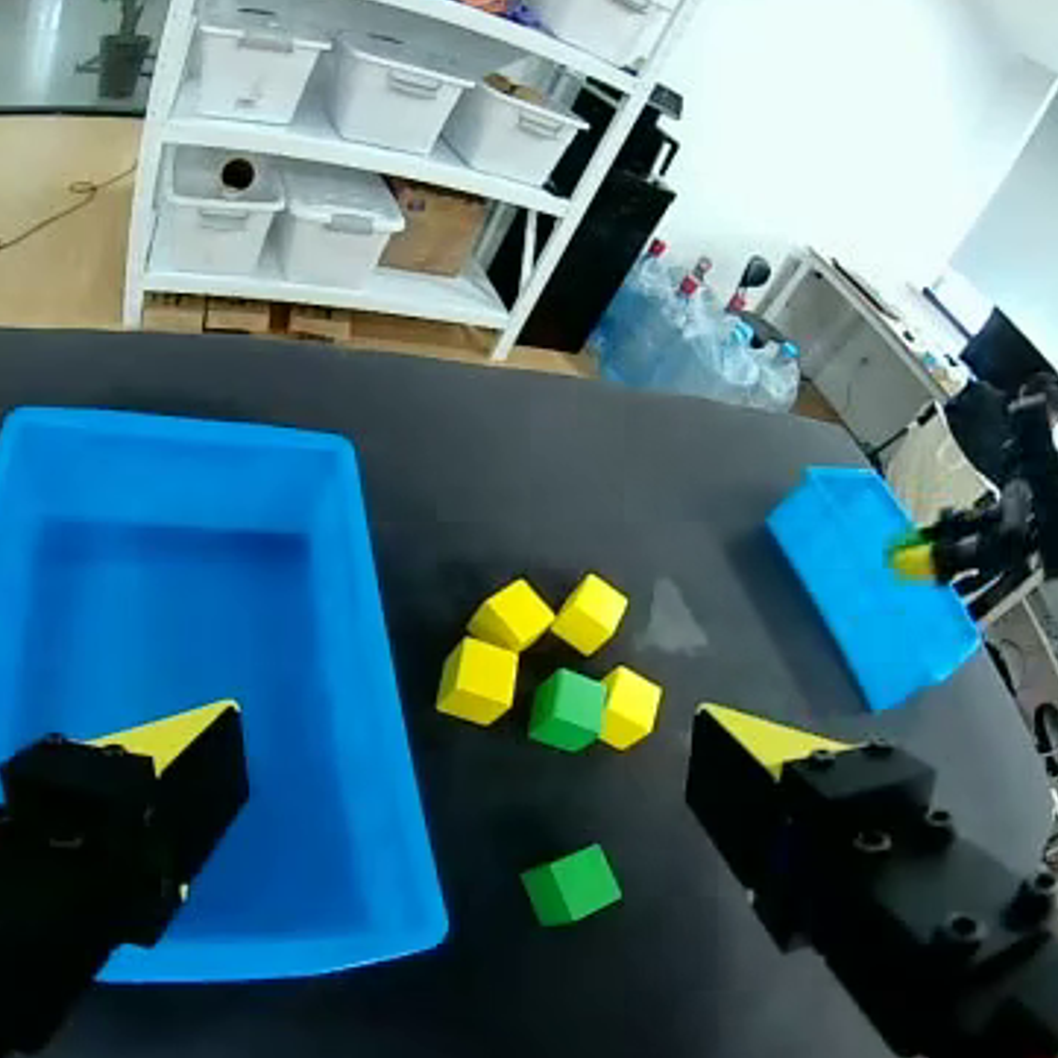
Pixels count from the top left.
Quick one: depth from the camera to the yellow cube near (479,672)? 290mm.
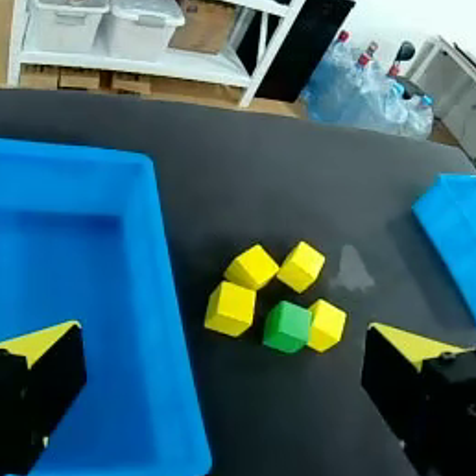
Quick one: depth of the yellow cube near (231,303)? 290mm.
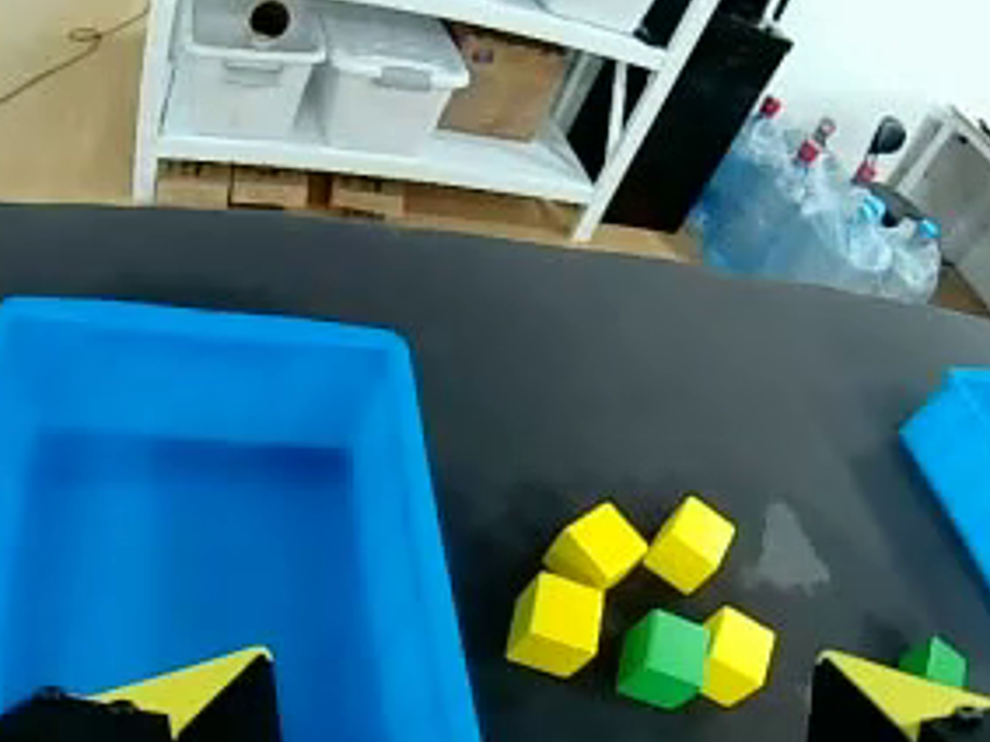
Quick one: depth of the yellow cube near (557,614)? 290mm.
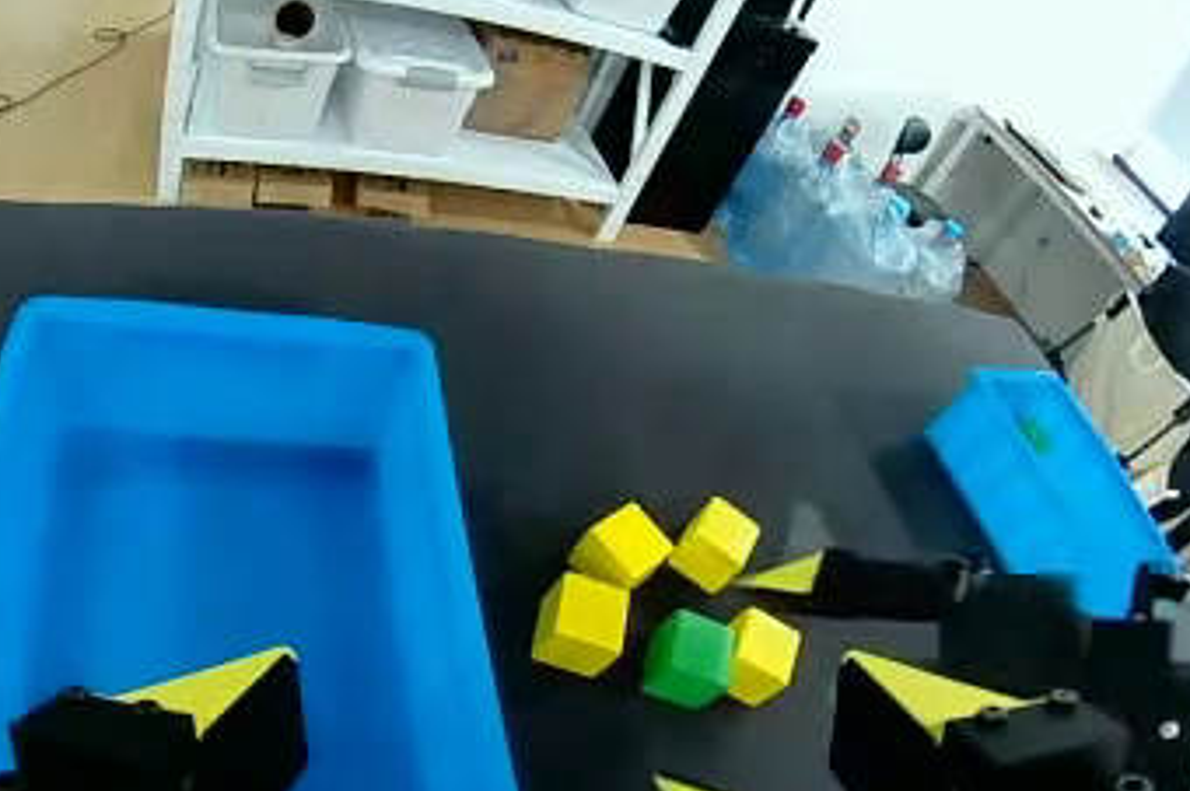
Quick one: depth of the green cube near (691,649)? 298mm.
